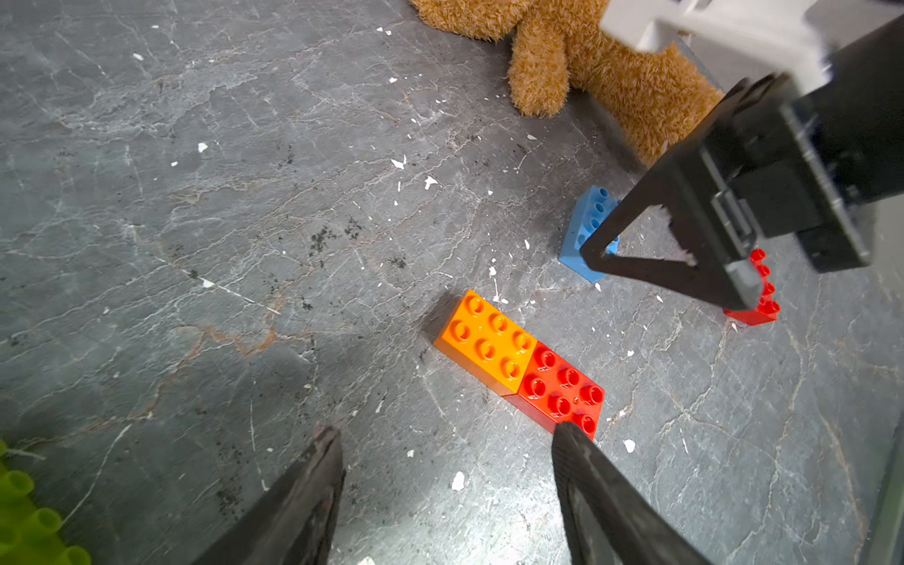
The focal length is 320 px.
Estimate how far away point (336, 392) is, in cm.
15.6
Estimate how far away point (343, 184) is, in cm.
20.1
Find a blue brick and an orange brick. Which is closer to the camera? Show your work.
Blue brick: at (594, 205), depth: about 23.6 cm
Orange brick: at (481, 340), depth: about 17.0 cm
Compare the depths: 17.0 < 23.6
Closer to the camera: orange brick
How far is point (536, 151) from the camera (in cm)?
27.5
